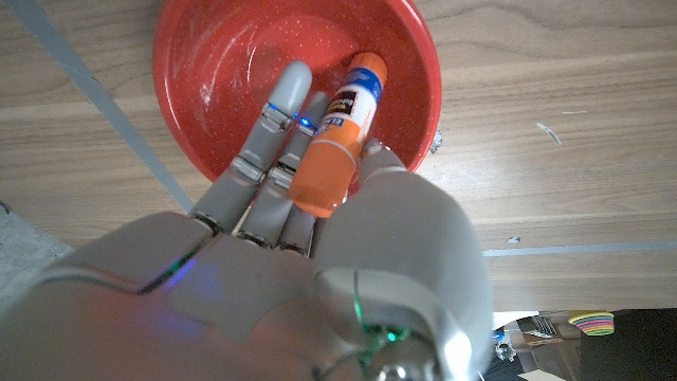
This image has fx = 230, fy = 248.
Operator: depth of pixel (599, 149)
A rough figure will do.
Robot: about 22 centimeters
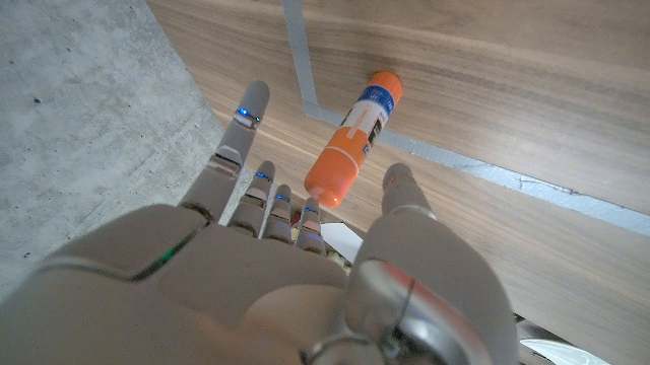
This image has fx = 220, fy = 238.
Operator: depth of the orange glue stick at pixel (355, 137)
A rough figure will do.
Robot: about 14 centimeters
